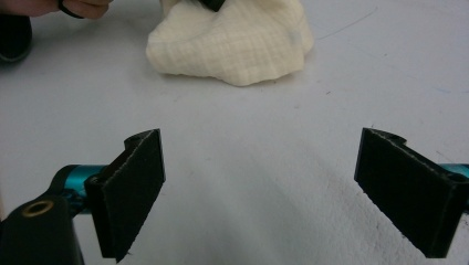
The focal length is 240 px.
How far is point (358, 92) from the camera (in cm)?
19.5
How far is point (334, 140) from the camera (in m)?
0.165
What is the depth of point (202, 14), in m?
0.220
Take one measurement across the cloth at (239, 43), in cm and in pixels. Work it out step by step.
Actual size ≈ 14.7 cm
Edge pixels: (147, 43), (313, 43)
Size in pixels = 313 − 147 = 166 px
